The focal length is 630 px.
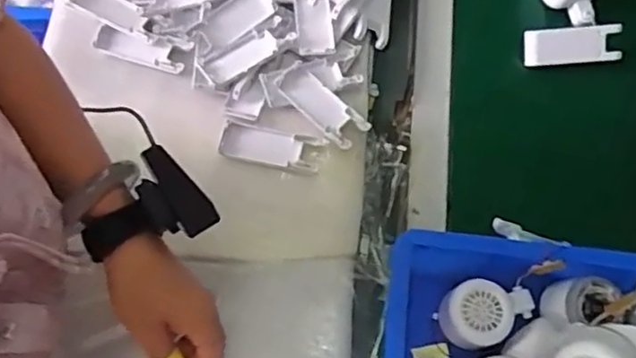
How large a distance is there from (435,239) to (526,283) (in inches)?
4.39

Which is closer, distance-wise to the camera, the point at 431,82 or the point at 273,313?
the point at 273,313

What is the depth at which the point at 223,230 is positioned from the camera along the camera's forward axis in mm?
618

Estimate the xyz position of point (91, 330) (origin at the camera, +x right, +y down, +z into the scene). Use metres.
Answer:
(-0.200, 0.134, 0.556)

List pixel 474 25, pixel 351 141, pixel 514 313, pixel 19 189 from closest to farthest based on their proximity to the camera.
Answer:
pixel 19 189, pixel 514 313, pixel 351 141, pixel 474 25

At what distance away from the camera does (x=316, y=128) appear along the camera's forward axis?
643 mm

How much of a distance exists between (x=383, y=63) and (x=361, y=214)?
7.08 inches

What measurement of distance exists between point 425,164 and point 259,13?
23.8cm

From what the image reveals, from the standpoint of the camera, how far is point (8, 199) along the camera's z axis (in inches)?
13.45

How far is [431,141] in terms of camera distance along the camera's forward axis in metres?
0.664

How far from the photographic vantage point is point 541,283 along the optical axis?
0.601 m

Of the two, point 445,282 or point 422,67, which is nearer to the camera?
point 445,282

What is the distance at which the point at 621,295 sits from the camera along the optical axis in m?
0.560

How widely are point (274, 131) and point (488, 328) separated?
0.280 m

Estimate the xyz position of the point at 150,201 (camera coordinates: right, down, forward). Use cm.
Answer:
(-11.9, 1.6, 44.6)

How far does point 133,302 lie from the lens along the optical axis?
0.440 metres

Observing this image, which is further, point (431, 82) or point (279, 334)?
point (431, 82)

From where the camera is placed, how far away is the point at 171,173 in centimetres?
44.5

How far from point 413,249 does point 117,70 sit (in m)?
0.367

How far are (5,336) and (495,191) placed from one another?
616 millimetres

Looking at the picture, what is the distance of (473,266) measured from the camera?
575 millimetres

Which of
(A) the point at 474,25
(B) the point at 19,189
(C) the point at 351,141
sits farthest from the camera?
(A) the point at 474,25

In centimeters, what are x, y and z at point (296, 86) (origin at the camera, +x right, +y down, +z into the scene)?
(-2.2, -9.7, 65.7)
